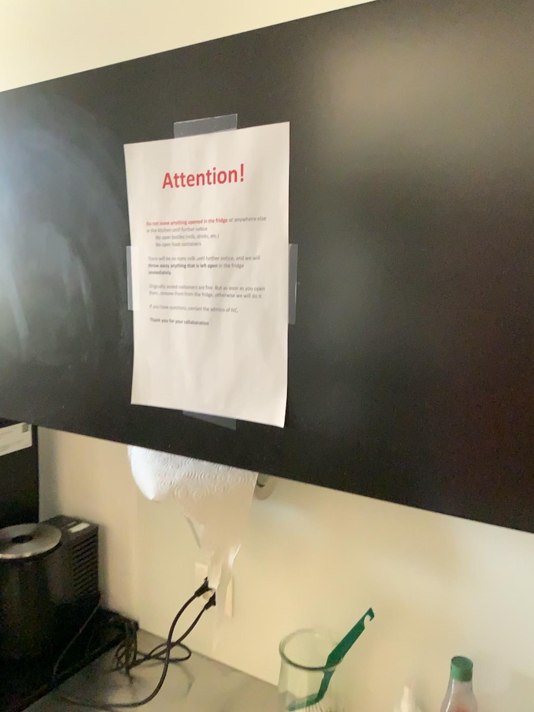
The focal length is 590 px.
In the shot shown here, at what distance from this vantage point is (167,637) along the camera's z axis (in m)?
1.18

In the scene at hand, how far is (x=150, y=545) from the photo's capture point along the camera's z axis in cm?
124

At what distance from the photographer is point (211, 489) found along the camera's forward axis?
2.99 ft

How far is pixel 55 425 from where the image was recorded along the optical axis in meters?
0.81

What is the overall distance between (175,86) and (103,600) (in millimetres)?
1092

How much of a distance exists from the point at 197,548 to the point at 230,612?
266 mm

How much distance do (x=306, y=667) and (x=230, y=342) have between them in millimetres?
709

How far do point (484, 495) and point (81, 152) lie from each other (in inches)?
23.1

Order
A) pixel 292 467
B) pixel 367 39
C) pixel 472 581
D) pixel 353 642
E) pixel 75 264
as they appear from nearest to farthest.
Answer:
pixel 367 39, pixel 292 467, pixel 75 264, pixel 472 581, pixel 353 642

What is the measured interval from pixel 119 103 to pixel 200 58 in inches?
4.8

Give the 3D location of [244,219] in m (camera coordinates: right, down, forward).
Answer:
(-0.02, -0.13, 0.60)

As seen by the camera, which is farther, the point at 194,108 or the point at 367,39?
the point at 194,108

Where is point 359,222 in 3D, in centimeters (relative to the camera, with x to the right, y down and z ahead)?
(8, -11, 53)

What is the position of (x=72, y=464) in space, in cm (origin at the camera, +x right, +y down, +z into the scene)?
(-43, 26, 134)

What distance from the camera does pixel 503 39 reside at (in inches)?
18.0

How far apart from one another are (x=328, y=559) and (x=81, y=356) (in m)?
0.55

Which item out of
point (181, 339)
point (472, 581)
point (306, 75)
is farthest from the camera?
point (472, 581)

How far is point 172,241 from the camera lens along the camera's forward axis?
66 cm

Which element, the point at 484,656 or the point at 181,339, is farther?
the point at 484,656

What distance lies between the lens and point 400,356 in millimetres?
527

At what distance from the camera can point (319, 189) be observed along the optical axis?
551mm

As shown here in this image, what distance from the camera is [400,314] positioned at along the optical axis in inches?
20.5

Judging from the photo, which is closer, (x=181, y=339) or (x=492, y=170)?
(x=492, y=170)
